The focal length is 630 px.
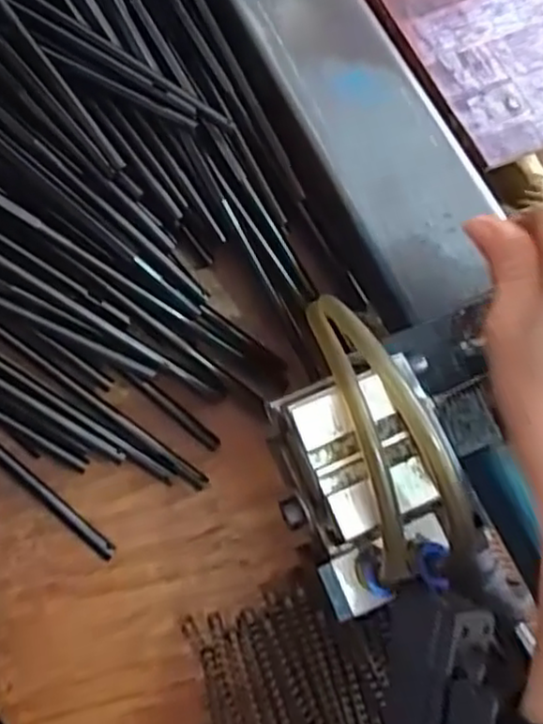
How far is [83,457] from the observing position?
1.319ft

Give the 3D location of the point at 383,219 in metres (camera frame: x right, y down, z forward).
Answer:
(0.061, -0.085, 0.368)

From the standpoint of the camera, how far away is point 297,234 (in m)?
0.415

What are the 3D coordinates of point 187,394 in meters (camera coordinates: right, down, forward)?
(-0.057, 0.014, 0.421)

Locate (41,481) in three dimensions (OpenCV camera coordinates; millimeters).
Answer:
(-143, 67, 404)

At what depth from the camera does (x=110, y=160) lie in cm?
37.0

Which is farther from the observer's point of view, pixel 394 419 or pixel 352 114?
pixel 352 114

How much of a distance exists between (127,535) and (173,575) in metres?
0.035

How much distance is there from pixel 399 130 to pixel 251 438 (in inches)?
8.20

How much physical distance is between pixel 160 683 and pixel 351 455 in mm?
216

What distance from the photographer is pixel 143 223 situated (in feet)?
1.266

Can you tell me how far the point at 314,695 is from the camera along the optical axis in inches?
16.66

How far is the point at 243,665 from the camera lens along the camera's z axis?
42.2cm

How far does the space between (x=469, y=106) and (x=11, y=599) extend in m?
0.400

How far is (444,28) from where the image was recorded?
39.0cm

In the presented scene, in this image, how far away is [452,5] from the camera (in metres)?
0.394

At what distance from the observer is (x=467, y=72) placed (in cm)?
39.2

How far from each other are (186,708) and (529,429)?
0.861 ft

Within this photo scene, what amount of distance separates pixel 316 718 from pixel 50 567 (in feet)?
0.531
